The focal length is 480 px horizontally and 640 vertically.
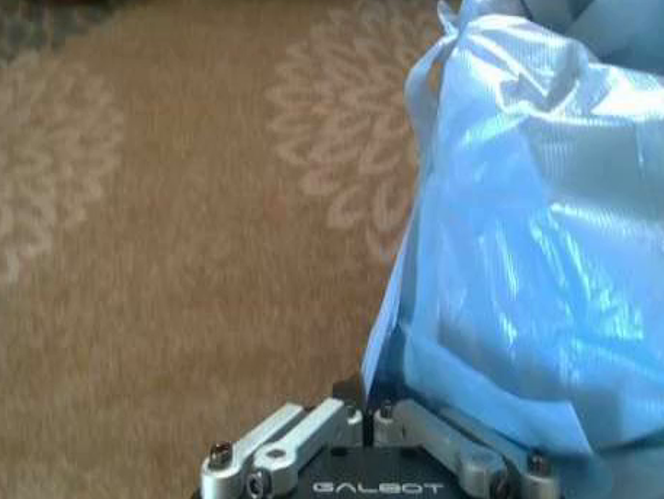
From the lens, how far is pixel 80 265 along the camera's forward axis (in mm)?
448

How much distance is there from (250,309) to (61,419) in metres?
0.160

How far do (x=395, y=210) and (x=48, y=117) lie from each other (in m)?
0.419

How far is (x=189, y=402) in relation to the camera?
1.251ft

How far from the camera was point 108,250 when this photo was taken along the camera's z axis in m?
0.459

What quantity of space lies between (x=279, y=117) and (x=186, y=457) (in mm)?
325

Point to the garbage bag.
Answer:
(593,217)

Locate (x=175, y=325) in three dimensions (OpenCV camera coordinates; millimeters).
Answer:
(-137, 50, 419)

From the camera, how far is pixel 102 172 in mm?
516

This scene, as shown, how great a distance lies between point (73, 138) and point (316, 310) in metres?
0.332

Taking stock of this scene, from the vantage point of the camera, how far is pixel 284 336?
417 mm

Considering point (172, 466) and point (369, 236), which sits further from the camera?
point (369, 236)

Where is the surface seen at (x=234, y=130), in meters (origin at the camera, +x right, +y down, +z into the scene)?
(-0.115, -0.106, 0.562)

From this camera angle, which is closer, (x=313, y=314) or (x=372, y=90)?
(x=313, y=314)

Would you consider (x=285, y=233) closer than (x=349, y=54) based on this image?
Yes

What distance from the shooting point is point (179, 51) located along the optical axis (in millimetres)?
647

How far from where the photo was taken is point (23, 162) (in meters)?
0.521

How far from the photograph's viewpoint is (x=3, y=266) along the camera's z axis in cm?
44.5
